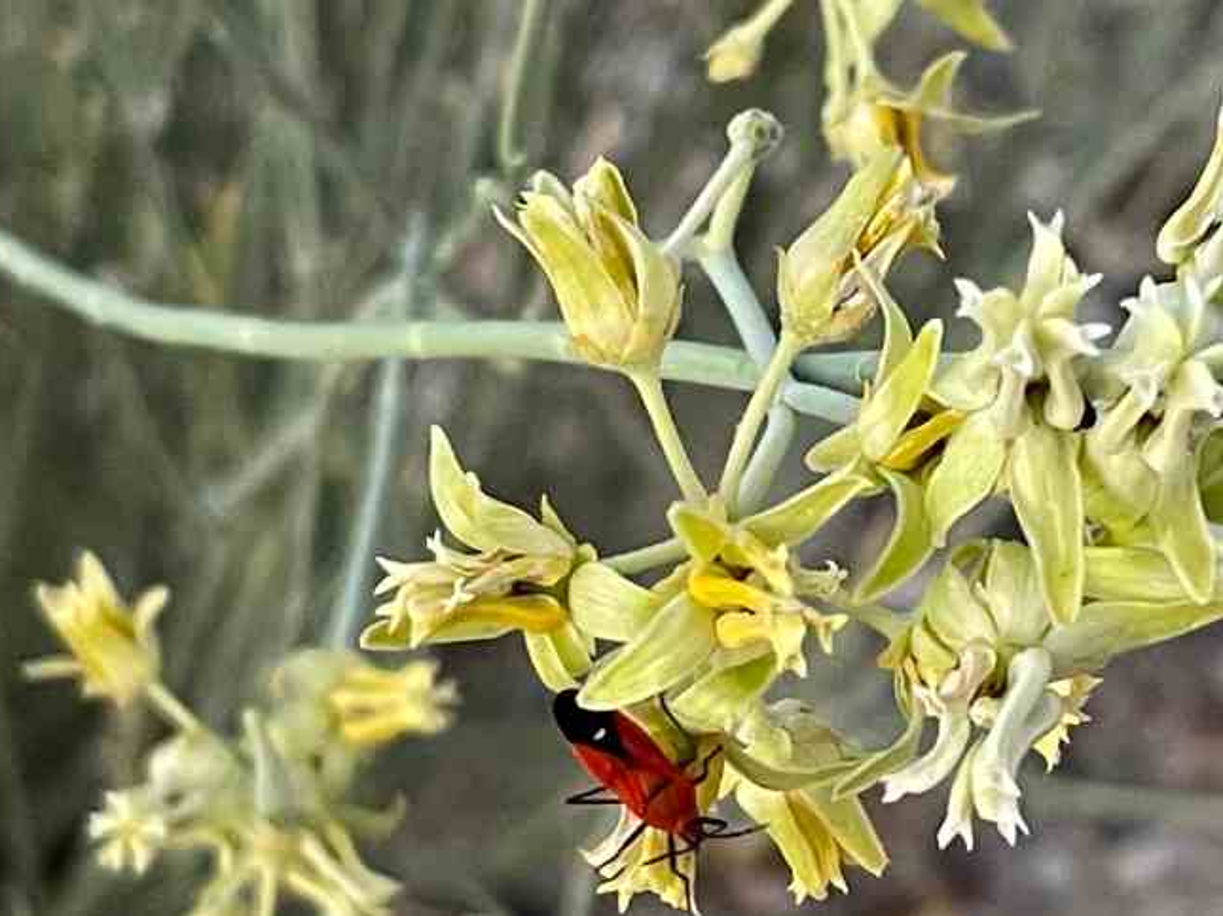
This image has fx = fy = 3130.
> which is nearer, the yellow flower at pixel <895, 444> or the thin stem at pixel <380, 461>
Going with the yellow flower.
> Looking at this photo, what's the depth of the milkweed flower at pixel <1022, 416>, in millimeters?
About 138 millimeters from the camera.
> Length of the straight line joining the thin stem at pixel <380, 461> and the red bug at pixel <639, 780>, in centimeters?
About 5.0 centimeters.
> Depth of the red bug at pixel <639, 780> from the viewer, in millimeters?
Around 158 millimeters.
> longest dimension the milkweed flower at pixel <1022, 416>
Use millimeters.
About 17 millimeters.
